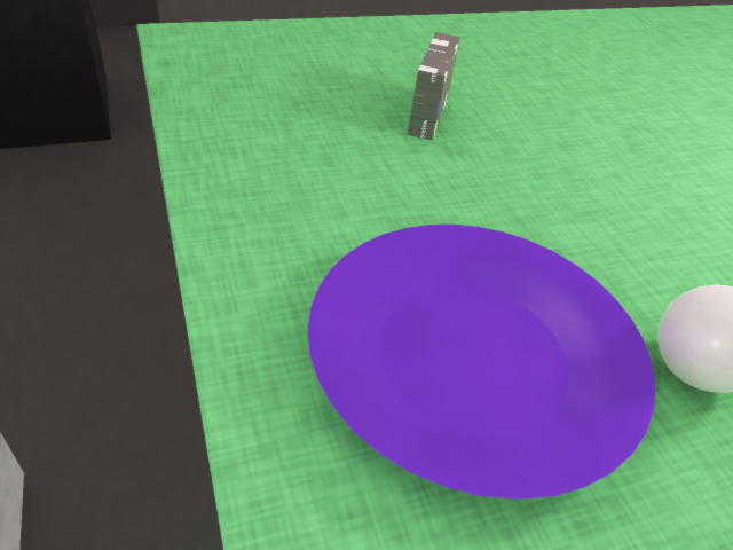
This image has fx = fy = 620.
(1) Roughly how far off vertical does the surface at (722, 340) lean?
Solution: 39 deg
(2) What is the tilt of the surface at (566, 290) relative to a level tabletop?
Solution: 26 deg
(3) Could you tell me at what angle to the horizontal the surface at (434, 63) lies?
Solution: 0 deg
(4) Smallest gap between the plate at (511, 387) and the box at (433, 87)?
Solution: 0.150 m
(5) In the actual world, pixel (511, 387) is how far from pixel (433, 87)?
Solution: 0.290 m
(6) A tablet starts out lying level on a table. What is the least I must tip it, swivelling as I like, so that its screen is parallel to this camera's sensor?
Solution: 46 deg
